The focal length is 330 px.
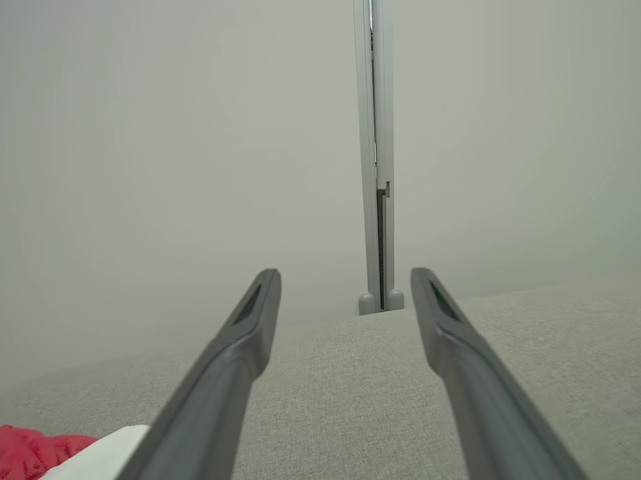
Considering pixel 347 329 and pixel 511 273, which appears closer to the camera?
pixel 347 329

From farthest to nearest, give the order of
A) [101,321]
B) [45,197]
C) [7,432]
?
[101,321], [45,197], [7,432]

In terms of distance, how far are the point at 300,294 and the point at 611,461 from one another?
1.989ft

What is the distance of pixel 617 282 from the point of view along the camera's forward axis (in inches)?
17.93

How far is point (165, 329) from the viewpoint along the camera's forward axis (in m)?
0.74

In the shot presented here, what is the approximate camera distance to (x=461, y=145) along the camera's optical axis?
0.68 m

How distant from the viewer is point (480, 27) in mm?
622

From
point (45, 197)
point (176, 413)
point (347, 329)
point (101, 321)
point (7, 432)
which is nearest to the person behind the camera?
point (176, 413)

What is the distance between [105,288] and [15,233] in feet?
0.59

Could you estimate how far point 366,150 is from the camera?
67.4 cm

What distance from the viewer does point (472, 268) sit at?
0.77m

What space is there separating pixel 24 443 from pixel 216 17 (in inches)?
25.07

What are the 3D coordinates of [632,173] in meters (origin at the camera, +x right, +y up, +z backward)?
(0.779, 0.169, -0.732)

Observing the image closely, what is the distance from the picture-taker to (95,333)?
721mm

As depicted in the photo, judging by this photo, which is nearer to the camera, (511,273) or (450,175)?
(450,175)

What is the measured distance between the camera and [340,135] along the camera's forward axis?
2.164 ft

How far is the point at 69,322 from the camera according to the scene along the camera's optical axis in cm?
70.7

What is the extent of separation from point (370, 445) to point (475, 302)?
288mm

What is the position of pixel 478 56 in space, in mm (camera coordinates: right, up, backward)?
(317, 370, -636)

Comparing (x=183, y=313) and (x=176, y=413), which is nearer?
(x=176, y=413)

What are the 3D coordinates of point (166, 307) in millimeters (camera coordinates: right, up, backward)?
(-324, -145, -721)

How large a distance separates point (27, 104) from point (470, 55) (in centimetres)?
80.7

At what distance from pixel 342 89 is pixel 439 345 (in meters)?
0.64
